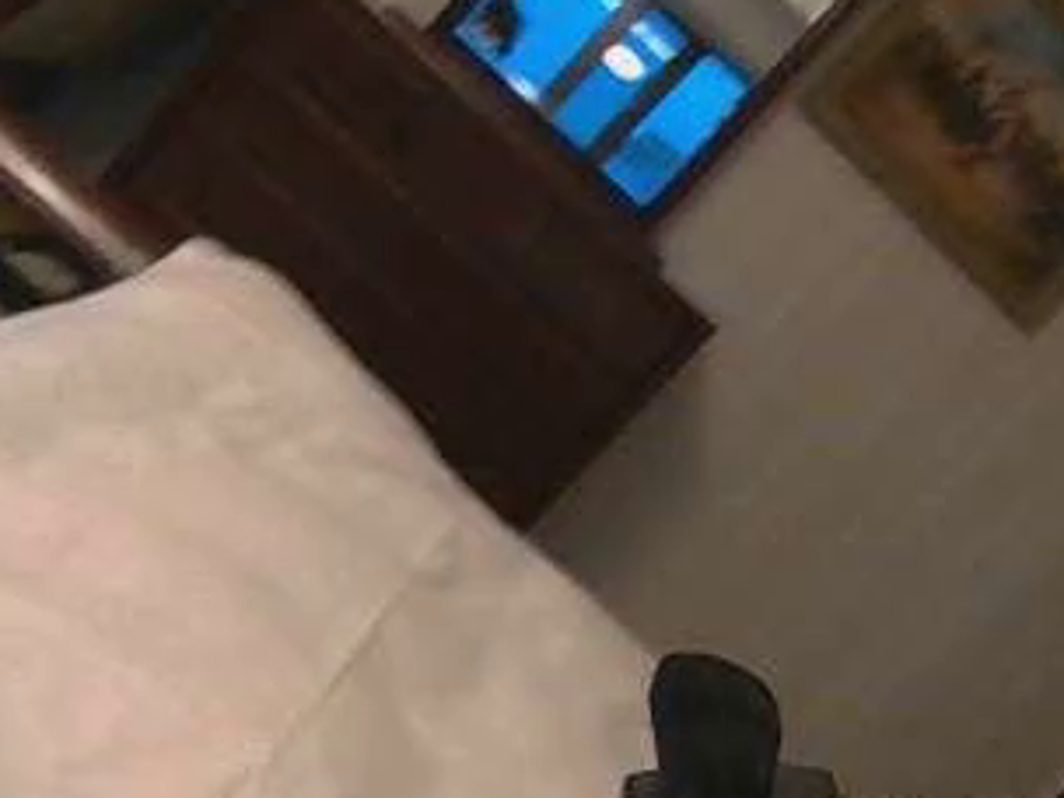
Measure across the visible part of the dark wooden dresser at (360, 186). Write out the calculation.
True size ≈ 111.5 cm
Endpoints: (206, 57), (630, 411)
Size in pixels = sqrt((630 - 206)^2 + (411 - 57)^2) = 552 px
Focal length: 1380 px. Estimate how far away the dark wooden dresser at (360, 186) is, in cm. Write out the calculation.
Depth = focal length * true size / size in pixels = 1380 * 111.5 / 552 = 278.8 cm
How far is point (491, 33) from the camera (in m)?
3.200
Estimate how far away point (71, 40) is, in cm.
272.4
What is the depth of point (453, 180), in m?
2.807
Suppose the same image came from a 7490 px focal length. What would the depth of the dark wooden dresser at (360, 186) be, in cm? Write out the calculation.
Depth = focal length * true size / size in pixels = 7490 * 111.5 / 552 = 1512.9 cm
